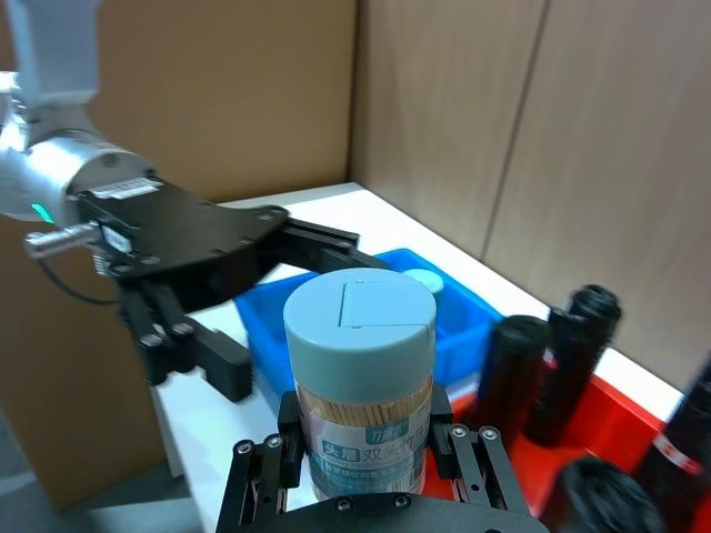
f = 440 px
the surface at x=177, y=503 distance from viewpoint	97cm
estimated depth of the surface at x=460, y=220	71cm
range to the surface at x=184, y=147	74cm
